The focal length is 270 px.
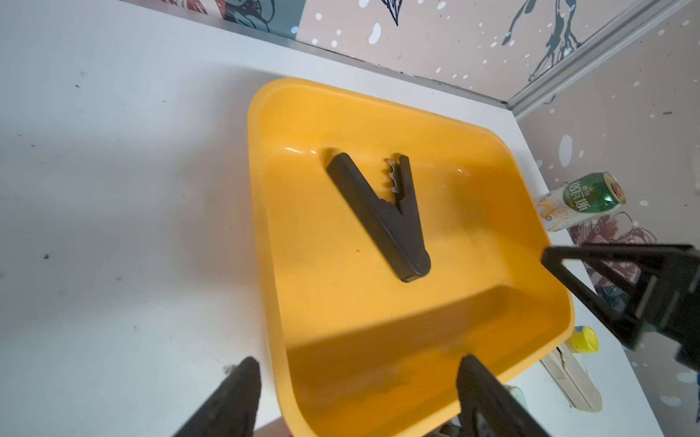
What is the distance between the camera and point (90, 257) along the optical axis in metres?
0.176

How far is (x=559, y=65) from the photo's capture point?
1.865ft

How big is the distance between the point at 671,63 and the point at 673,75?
0.022m

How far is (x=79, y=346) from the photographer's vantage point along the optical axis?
0.160 metres

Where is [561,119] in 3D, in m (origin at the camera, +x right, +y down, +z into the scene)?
(0.476, -0.208, 0.594)

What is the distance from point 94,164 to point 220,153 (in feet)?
0.268

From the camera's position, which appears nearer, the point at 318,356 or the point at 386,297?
the point at 318,356

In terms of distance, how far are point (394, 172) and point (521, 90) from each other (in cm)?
52.6

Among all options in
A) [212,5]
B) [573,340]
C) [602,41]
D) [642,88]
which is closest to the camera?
[212,5]

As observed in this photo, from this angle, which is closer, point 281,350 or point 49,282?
point 281,350

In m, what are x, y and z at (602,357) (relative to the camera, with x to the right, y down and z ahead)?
(0.422, 0.216, 0.444)

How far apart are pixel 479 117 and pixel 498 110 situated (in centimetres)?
10.2

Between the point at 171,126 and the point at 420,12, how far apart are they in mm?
363

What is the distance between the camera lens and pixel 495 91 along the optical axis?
60.7 centimetres

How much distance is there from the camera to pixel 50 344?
156 millimetres

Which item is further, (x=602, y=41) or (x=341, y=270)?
(x=602, y=41)

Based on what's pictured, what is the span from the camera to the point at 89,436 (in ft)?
0.496

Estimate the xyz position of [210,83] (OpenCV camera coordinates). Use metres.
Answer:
(-0.131, -0.120, 0.259)

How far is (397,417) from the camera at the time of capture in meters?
0.176

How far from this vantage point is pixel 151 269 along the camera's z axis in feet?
0.619

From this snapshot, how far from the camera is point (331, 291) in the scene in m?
0.243

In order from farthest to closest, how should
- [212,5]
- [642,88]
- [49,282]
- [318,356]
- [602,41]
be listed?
[602,41]
[642,88]
[212,5]
[318,356]
[49,282]

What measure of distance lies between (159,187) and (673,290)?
0.347 m
